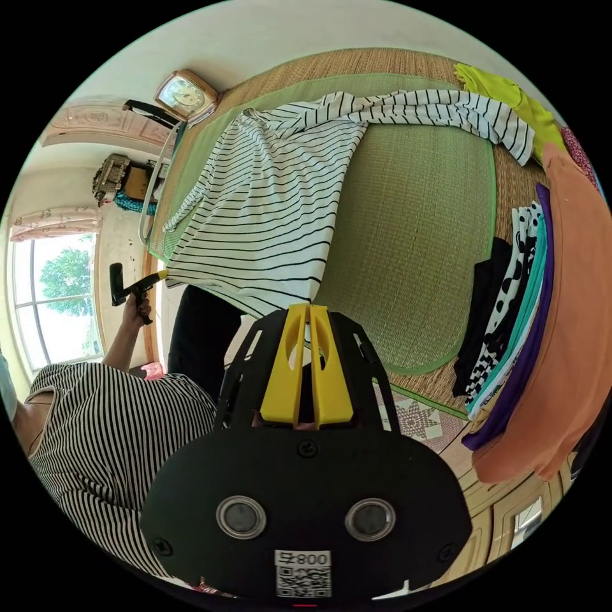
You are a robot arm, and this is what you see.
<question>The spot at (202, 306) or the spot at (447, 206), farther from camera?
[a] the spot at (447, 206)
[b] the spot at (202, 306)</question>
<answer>b</answer>
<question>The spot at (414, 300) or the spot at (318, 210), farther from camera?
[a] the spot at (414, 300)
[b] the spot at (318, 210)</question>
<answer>b</answer>
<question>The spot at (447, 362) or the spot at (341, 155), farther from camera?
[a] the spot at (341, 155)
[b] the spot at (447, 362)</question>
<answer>a</answer>
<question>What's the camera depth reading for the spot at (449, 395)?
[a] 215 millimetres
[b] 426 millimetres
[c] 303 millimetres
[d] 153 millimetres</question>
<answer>a</answer>
